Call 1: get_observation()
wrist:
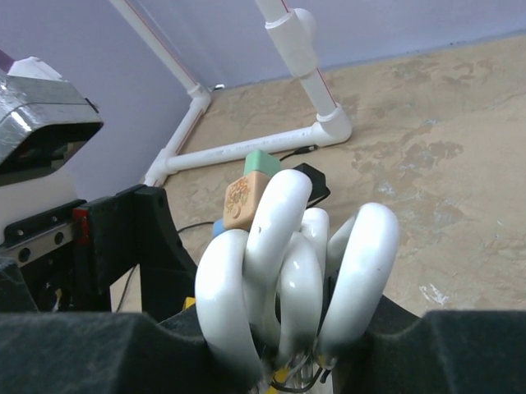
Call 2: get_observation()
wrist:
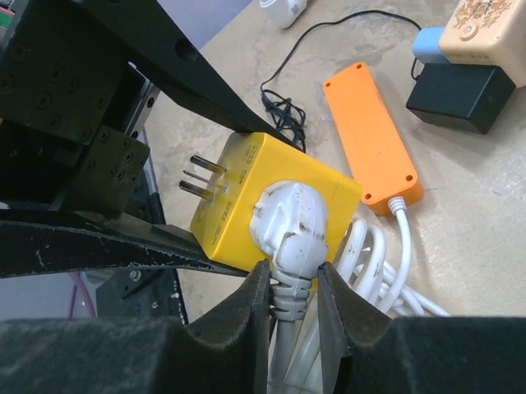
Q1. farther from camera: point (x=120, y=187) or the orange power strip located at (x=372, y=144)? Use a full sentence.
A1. Of point (x=120, y=187) and the orange power strip located at (x=372, y=144), the more distant from the viewpoint is the orange power strip located at (x=372, y=144).

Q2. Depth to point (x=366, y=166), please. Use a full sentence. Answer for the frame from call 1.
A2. The depth of point (x=366, y=166) is 41.4 centimeters.

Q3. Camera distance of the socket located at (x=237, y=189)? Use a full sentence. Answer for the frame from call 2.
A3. The camera sees the socket located at (x=237, y=189) at a depth of 15.5 centimeters.

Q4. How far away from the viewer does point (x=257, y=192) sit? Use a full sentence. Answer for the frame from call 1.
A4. The distance between the camera and point (x=257, y=192) comes out to 36.7 centimeters.

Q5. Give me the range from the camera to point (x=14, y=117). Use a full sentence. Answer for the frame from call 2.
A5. Judging by eye, point (x=14, y=117) is 11.9 centimeters from the camera.

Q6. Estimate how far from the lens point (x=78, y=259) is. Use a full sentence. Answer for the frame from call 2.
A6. From where the picture was taken, point (x=78, y=259) is about 13.9 centimeters away.

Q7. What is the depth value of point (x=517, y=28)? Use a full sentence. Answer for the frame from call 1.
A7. The distance from the camera to point (x=517, y=28) is 42.3 centimeters.

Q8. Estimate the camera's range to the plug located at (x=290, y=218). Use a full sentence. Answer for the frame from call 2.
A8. The plug located at (x=290, y=218) sits 14.0 centimeters from the camera.

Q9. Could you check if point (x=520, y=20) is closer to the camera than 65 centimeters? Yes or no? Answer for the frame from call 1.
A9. Yes.

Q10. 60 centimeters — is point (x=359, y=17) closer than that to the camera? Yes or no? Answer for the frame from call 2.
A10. Yes.

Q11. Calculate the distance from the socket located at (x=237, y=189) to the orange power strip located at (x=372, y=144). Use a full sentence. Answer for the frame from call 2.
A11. The distance separating the socket located at (x=237, y=189) and the orange power strip located at (x=372, y=144) is roughly 19.8 centimeters.

